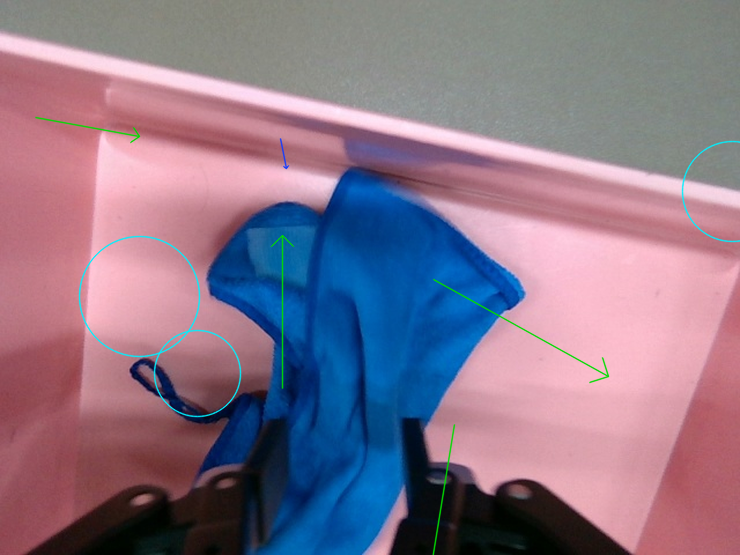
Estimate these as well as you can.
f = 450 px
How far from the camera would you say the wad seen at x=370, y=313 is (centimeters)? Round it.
Maybe 18 centimeters.
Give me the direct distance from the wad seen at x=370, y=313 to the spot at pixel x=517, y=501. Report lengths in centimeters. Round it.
It's about 10 centimeters.
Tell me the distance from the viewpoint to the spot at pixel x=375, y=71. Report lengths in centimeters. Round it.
Looks like 19 centimeters.
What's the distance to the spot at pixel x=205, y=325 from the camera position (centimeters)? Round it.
About 21 centimeters from the camera.
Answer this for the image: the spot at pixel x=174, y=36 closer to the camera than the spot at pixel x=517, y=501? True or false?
False.
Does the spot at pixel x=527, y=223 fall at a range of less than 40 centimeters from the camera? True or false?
True.
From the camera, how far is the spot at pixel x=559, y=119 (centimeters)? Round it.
19 centimeters, roughly.
